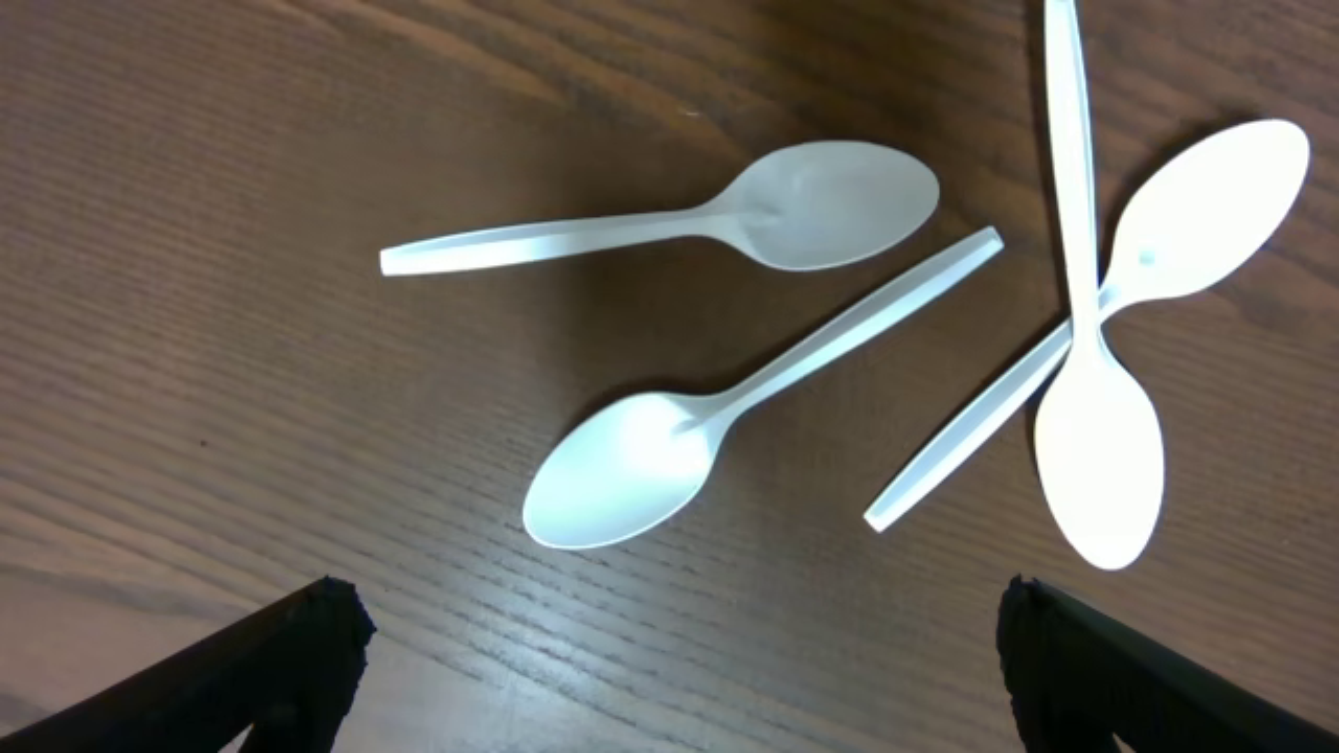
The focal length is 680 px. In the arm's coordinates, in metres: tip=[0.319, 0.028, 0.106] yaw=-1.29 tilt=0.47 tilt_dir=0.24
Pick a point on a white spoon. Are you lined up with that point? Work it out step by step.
White spoon: at (1206, 210)
Where the gripper would land: (662, 495)
Offset right in the picture ≈ 0.163 m
Offset up in the picture ≈ 0.087 m
Picture right, in the arm's axes = (cos(yaw), sin(yaw)) = (cos(-1.29), sin(-1.29)) = (0.277, -0.961)
Picture up, in the arm's axes = (-sin(yaw), cos(yaw)) = (0.961, 0.277)
Move = offset right × picture right + offset up × picture up = 0.163 × (0.277, -0.961) + 0.087 × (0.961, 0.277) = (0.129, -0.133) m
Target = tip + move = (0.319, 0.028) + (0.129, -0.133) = (0.448, -0.105) m
Length of the move = √(0.129² + (-0.133)²) = 0.185 m
Lined up (within 0.02 m)? 0.185 ≥ 0.02, so no
